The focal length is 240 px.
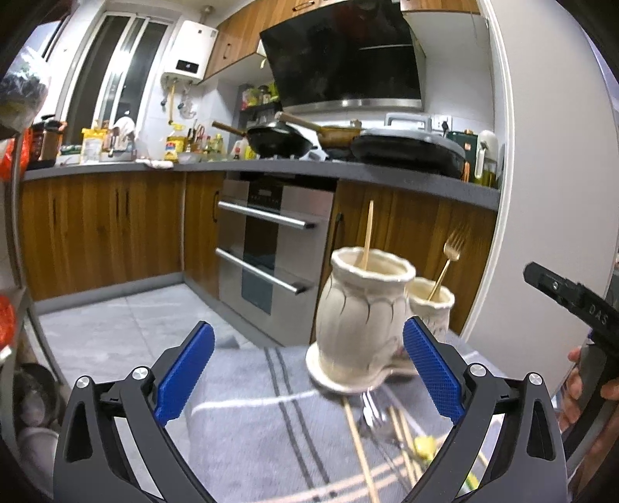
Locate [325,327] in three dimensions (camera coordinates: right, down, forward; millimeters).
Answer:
(15, 69, 223)

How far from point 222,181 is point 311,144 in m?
0.50

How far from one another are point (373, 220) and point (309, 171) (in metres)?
0.23

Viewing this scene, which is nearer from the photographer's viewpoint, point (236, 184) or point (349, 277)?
point (349, 277)

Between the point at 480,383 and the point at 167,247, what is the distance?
1.56 m

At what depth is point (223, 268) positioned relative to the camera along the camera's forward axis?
3.547ft

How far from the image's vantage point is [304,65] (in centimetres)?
102.3

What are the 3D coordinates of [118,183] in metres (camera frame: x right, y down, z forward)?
(-1.020, -0.384, 0.922)

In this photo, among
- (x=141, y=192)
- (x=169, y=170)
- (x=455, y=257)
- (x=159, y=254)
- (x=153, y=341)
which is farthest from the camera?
(x=159, y=254)

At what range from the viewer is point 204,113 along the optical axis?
1.52 meters

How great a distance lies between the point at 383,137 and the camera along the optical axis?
487 mm

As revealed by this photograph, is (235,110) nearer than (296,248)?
No

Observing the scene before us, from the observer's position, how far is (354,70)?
0.91 meters

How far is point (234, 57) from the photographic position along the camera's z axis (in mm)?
1125

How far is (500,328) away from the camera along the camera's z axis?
0.33 meters

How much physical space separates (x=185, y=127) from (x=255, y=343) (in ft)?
5.37

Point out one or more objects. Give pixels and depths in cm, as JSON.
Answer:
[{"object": "twin ceramic holder", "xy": [360, 313], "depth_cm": 20.1}, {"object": "silver fork", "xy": [373, 414], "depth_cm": 20.7}, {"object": "tabletop", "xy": [252, 426], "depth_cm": 18.0}]

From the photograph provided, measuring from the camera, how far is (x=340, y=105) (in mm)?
1107
